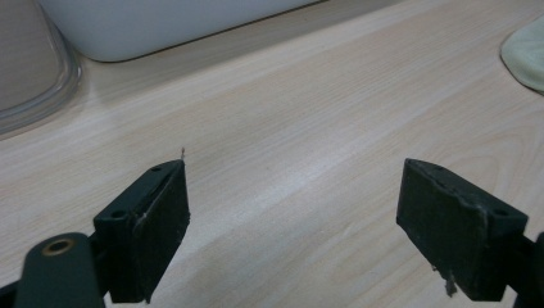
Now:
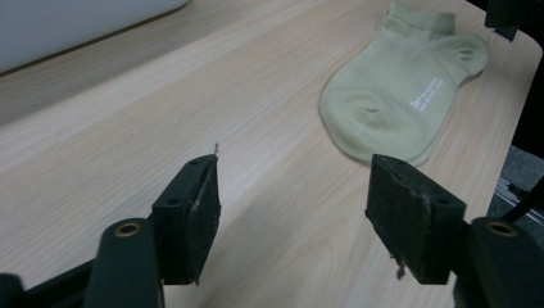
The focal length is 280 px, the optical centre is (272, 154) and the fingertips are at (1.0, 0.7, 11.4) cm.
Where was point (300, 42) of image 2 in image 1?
[477, 11]
